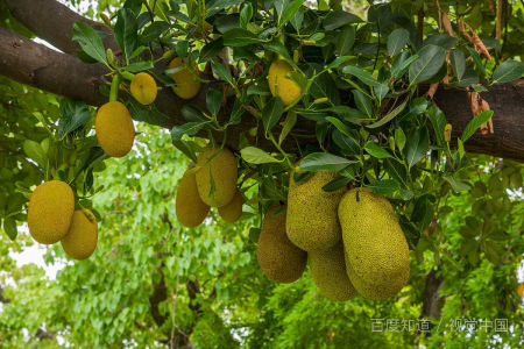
What would the jackfruit @ column 373, row 244 measure tip to tip? A rough figure will do.
1 ft.

Report the depth value at the green leaf @ column 324, row 162. A rough figure will do.
9 ft.

